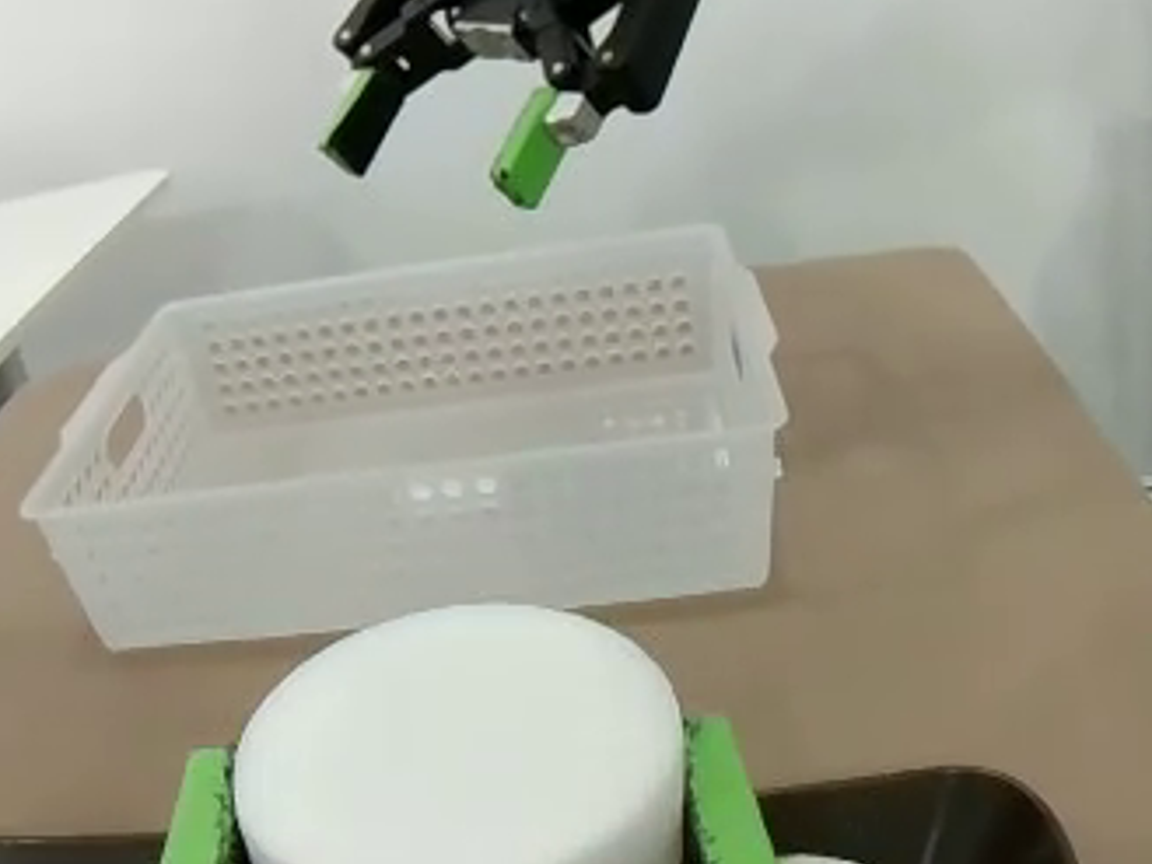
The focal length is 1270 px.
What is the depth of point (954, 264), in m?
0.68
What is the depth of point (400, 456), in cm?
60.3
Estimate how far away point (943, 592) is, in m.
0.43
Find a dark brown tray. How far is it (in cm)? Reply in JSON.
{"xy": [957, 841], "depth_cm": 31.5}
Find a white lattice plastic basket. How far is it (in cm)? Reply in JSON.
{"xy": [607, 383], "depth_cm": 62.9}
